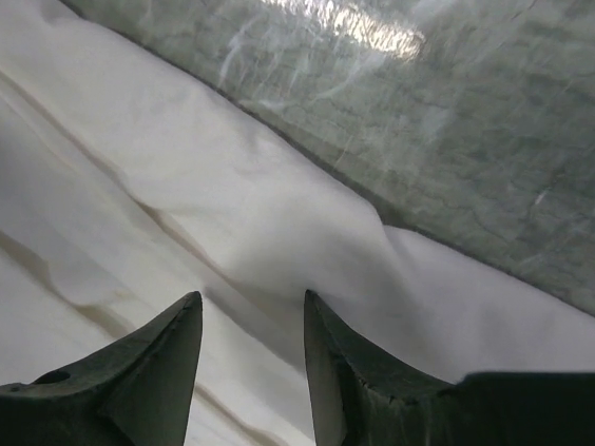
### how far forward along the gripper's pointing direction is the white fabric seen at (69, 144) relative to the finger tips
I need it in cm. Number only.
5.8

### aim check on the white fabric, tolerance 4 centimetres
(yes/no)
No

